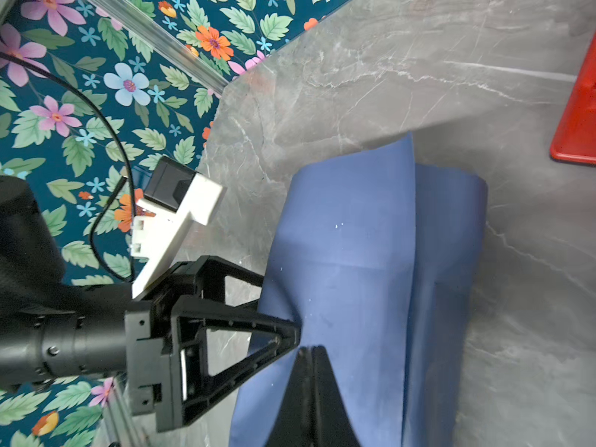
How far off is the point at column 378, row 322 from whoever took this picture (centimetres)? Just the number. 13.2
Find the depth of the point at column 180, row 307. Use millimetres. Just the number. 142
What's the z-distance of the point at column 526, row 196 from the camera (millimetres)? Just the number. 162
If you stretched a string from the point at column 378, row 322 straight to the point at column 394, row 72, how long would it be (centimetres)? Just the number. 26.1
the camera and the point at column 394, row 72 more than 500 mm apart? no
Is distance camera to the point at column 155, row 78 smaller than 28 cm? no
